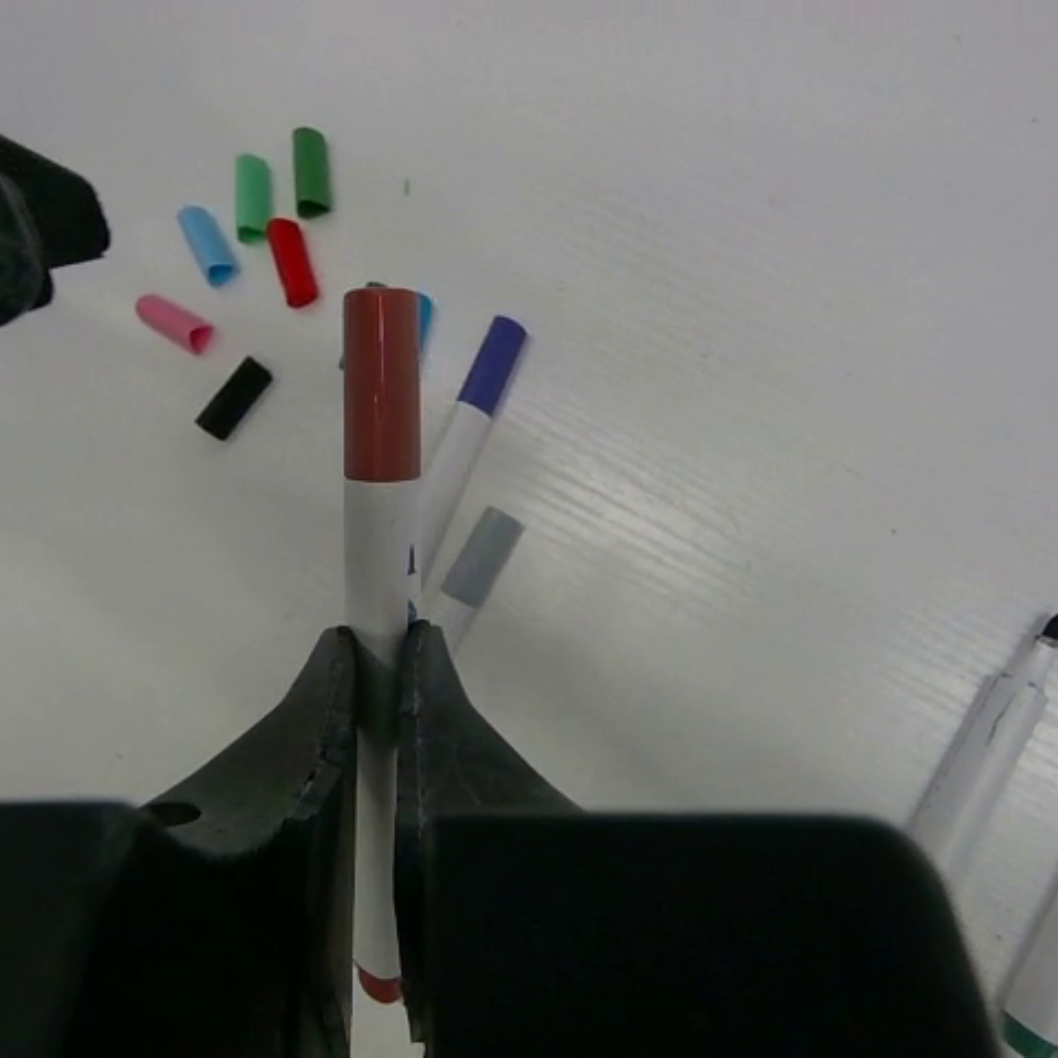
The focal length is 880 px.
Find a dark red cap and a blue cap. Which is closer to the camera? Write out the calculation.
Dark red cap: at (382, 314), depth: about 13.2 cm
Blue cap: at (494, 362), depth: about 27.3 cm
Comparison: 13.2 < 27.3
Answer: dark red cap
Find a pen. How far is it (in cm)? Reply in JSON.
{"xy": [959, 799], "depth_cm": 21.4}
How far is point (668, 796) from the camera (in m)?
0.240
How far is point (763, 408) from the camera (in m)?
0.247
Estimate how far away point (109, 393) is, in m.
0.330
